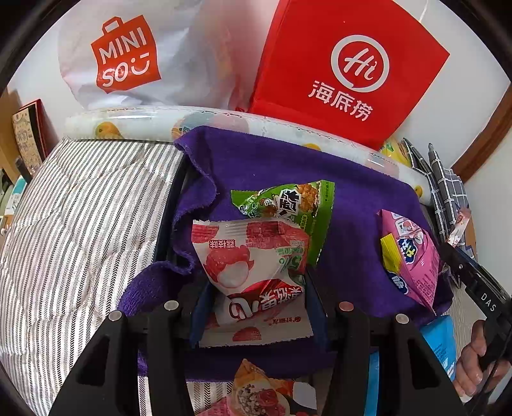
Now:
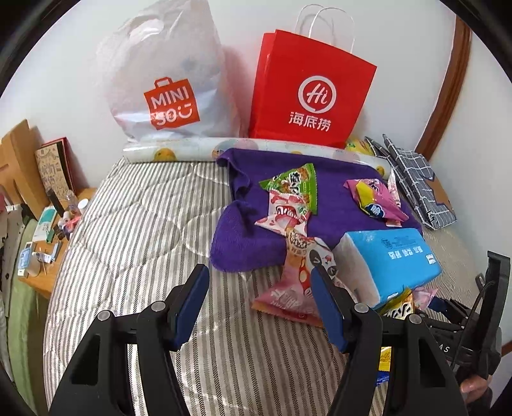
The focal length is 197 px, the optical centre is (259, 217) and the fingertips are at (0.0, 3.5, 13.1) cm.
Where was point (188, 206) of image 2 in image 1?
[110, 230]
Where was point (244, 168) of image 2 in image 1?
[218, 164]
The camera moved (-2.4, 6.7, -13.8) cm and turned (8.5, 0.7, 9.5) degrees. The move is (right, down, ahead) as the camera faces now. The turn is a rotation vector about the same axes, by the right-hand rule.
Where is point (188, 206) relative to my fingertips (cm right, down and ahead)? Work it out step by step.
In image 1: (110, 230)
Lens distortion: too large to triangulate
Estimated depth ≈ 26.5 cm
Right of the camera ≈ -10.0 cm
Down from the camera ≈ -1.5 cm
From the fingertips = (right, down, depth) − fingertips = (-10.0, -1.5, 26.5) − (0.0, 3.5, 13.1) = (-10.0, -5.0, 13.4) cm
Between the fingers? no
